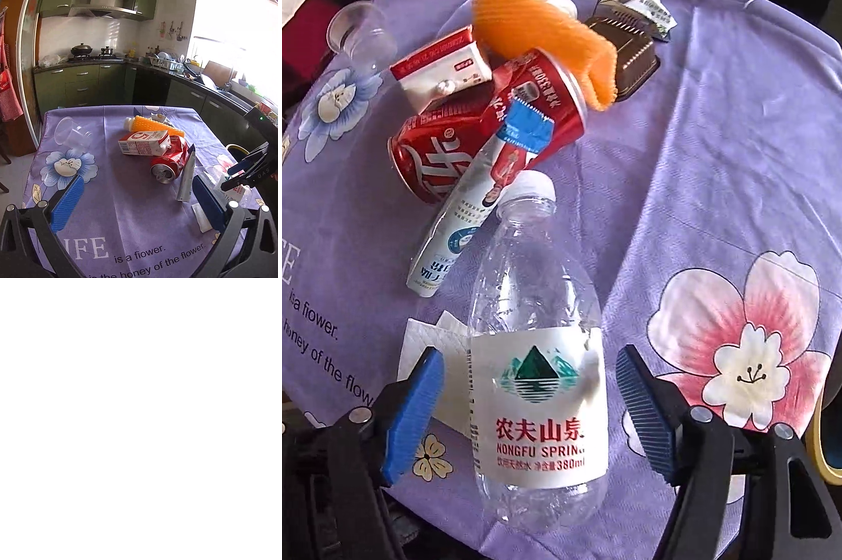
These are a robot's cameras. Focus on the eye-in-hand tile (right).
> distance camera the point at column 618, row 208
In cm, please. Tell me briefly.
19 centimetres.
> distance camera the point at column 384, row 153
In cm, please. Tell me briefly.
21 centimetres.
> distance camera the point at column 355, row 74
In cm, please. Tell me briefly.
24 centimetres.
> distance camera the point at column 506, row 423
In cm, please. Tell me briefly.
11 centimetres.
> distance camera the point at column 639, row 63
In cm, please. Tell me briefly.
18 centimetres.
